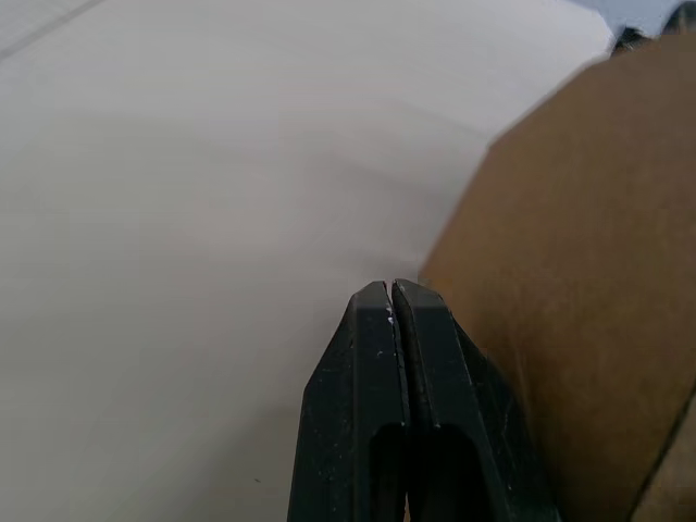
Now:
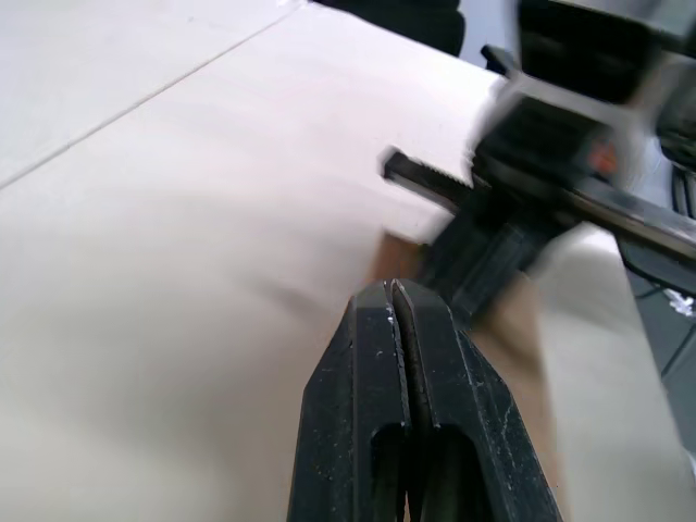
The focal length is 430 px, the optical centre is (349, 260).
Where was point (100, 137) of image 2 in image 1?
[58, 41]
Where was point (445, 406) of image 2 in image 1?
on the gripper
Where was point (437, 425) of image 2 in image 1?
on the gripper
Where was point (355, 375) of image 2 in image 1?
on the gripper
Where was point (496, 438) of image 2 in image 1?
on the gripper
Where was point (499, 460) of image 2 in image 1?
on the gripper
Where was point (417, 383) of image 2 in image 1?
on the gripper
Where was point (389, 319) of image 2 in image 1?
on the gripper
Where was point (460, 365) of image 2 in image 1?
on the gripper
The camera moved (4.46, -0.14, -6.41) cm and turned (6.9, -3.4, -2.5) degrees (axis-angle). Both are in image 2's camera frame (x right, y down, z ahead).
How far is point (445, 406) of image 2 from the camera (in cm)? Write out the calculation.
Same point in image 1: it moves with the camera, so can't triangulate
Estimated depth ≈ 5.8 cm
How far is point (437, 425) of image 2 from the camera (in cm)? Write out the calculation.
Same point in image 1: it moves with the camera, so can't triangulate
Estimated depth ≈ 5.6 cm
